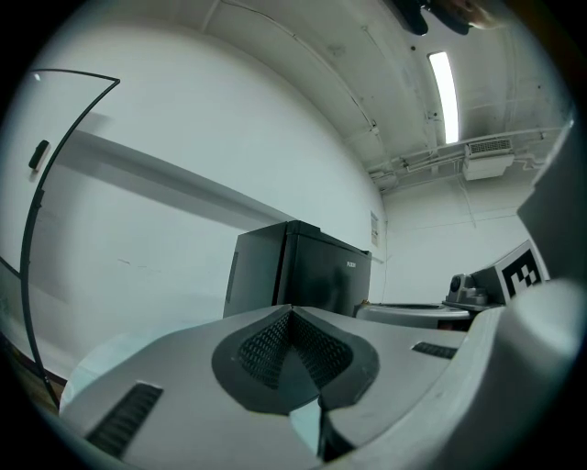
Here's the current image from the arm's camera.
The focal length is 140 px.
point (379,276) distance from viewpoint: 223.3 centimeters.
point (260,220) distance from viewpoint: 91.3 centimeters.
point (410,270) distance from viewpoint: 204.5 centimeters.
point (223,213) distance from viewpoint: 75.4 centimeters.
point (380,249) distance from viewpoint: 222.0 centimeters.
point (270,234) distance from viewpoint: 32.5 centimeters.
